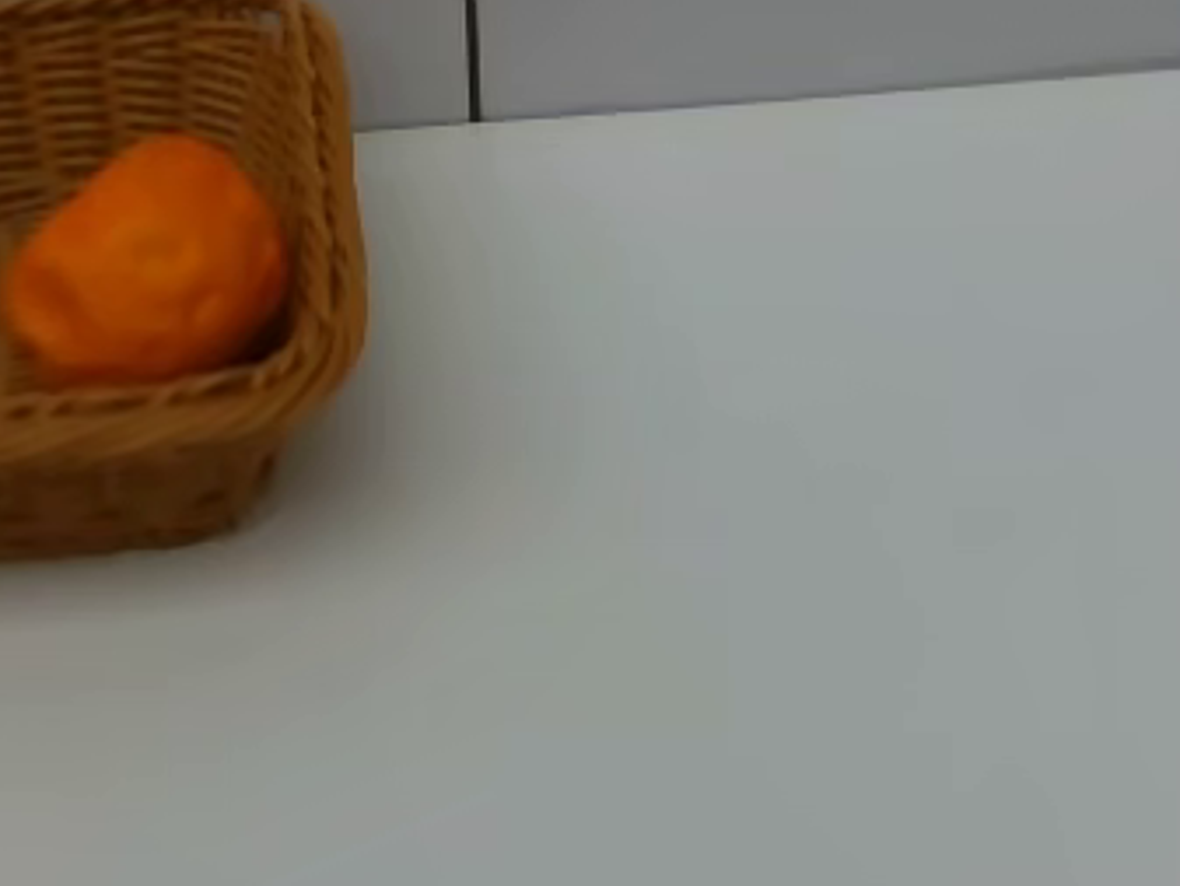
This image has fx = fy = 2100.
If the image were cropped to keep only x < width / 2, would the orange seen at x=148, y=274 be cut out? Return JSON. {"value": "no"}
If the two vertical halves of the frame changed places, would the orange seen at x=148, y=274 be found to the left of the centre line? Return JSON. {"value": "no"}
